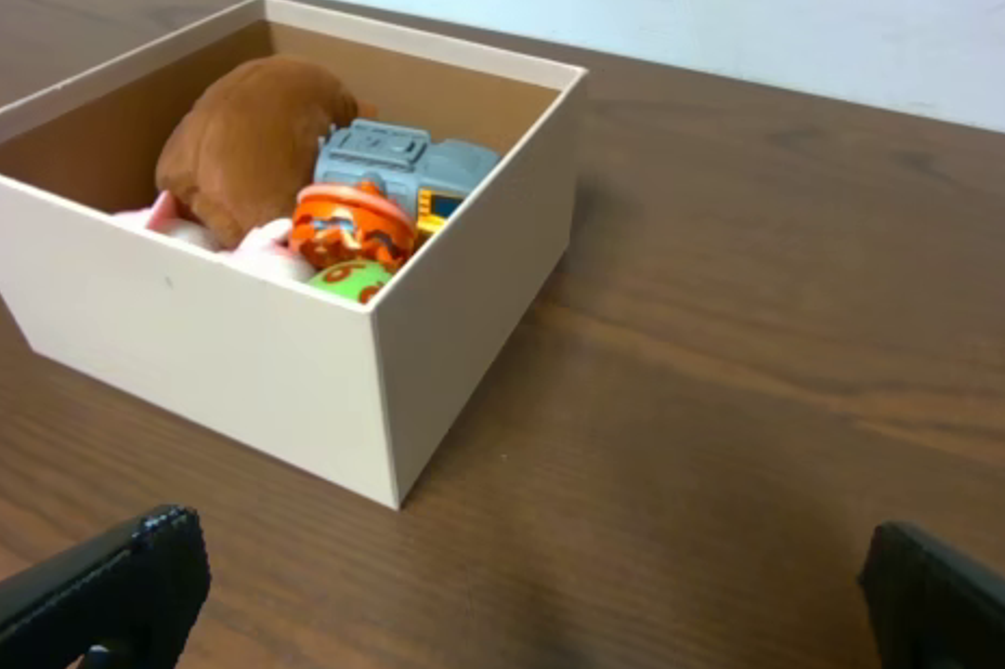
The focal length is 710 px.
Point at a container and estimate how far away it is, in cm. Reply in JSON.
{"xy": [276, 369], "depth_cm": 23.3}
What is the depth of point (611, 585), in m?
0.25
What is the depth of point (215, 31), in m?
0.34
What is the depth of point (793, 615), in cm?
24.2
